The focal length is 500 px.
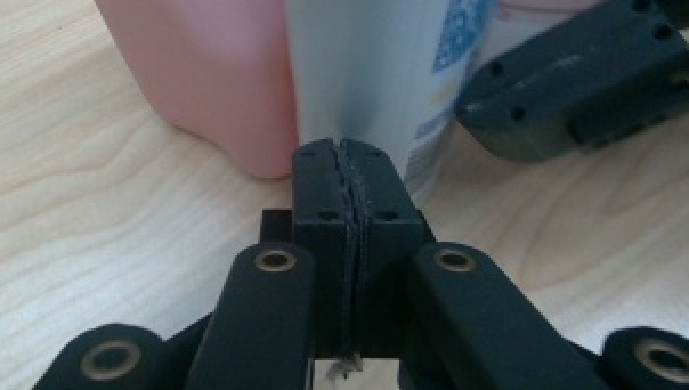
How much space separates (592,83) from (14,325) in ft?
0.547

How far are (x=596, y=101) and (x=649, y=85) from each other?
0.010 metres

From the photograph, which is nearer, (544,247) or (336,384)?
(336,384)

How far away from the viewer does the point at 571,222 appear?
6.42 inches

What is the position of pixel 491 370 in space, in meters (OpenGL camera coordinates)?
(0.015, -0.018, -0.054)

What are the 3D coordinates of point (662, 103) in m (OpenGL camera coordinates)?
(0.064, 0.019, -0.106)

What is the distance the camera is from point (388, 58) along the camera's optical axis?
10.2 cm

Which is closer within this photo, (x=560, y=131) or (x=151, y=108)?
(x=560, y=131)

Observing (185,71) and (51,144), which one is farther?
(51,144)

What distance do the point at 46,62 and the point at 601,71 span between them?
0.648 ft

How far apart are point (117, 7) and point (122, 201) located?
65mm

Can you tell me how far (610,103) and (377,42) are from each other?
0.052 m

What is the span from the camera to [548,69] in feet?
0.366

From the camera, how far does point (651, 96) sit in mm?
108

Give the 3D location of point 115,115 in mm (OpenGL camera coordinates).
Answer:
(-87, 30, -179)

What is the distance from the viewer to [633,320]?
0.150m

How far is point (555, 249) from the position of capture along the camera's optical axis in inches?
6.24

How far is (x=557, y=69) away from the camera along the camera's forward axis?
0.110 metres

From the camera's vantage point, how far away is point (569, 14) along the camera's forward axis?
13.6 cm

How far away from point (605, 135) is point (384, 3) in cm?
5.8

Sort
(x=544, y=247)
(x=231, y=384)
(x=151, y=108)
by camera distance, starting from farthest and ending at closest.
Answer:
1. (x=151, y=108)
2. (x=544, y=247)
3. (x=231, y=384)

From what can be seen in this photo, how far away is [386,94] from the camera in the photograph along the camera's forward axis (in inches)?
4.34

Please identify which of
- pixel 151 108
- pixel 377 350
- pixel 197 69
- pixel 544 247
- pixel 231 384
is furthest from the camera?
pixel 151 108
